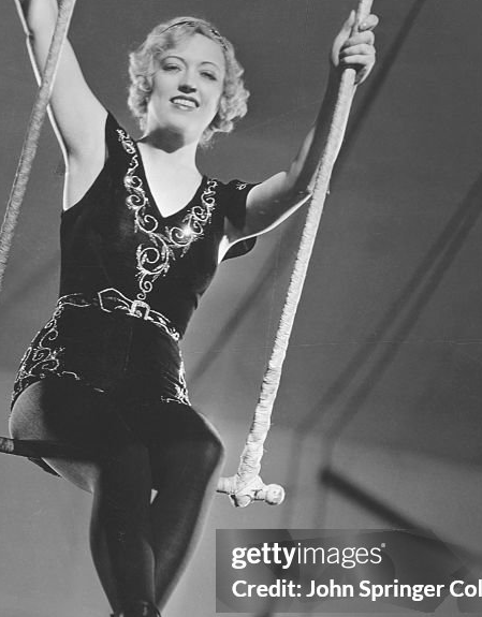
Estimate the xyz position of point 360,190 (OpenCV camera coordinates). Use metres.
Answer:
(0.31, -0.31, 2.92)

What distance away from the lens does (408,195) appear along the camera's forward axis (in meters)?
2.93

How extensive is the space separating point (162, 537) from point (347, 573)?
19.4 inches

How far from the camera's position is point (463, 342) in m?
2.84

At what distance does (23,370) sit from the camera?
108 inches

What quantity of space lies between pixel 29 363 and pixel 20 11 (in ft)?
3.02

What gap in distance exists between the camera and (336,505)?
2.74 meters

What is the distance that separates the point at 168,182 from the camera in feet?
9.35

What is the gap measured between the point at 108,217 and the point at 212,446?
65cm

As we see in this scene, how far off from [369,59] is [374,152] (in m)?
0.33

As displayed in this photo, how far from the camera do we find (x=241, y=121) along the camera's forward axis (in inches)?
115

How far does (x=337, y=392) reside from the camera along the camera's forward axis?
2811 millimetres

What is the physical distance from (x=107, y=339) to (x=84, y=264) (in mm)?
225

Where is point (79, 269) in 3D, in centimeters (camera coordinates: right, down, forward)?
(-41, -10, 281)

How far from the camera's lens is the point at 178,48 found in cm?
295

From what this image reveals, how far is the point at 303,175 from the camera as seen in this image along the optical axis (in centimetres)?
283

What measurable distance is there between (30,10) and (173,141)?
49cm

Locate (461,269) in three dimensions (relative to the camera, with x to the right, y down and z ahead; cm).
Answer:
(57, -10, 289)
